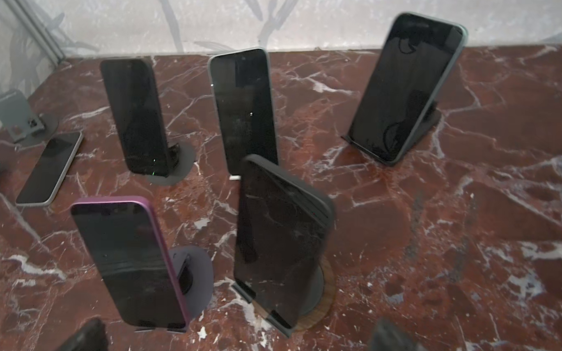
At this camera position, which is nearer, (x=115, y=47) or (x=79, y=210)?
(x=79, y=210)

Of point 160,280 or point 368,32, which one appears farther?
point 368,32

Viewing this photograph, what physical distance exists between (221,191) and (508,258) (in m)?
0.323

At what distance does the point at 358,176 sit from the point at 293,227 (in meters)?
0.220

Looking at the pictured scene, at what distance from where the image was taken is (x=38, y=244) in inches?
14.08

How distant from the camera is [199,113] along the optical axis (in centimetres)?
48.4

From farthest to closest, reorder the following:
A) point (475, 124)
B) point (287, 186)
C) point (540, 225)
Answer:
point (475, 124), point (540, 225), point (287, 186)

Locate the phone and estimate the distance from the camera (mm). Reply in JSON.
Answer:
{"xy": [279, 240], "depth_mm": 205}

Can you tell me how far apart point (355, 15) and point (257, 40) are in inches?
7.66

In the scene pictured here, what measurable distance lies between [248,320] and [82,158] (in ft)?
1.295

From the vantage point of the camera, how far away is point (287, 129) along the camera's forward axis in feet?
1.461

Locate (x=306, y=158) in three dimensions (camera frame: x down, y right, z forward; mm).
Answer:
(-22, 33, 409)

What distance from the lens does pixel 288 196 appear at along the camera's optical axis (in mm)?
181

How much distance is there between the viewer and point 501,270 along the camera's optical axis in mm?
316

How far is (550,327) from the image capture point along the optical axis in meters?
0.288

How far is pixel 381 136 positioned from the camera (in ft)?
1.206

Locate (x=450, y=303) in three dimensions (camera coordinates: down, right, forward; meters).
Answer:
(0.115, 0.159, 0.300)

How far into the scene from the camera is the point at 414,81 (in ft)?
1.072
